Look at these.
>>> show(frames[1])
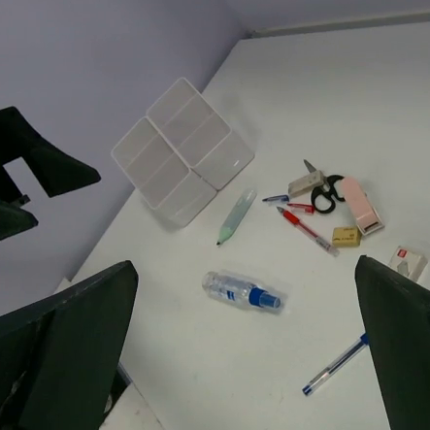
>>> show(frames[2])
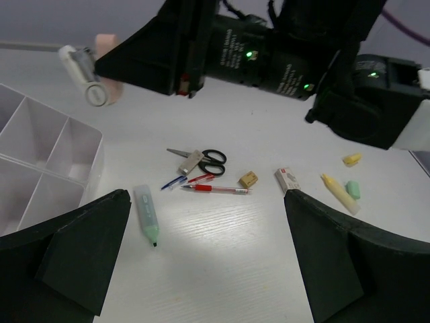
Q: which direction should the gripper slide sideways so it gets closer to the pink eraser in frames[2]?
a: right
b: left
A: b
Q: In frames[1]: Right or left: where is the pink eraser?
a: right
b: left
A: a
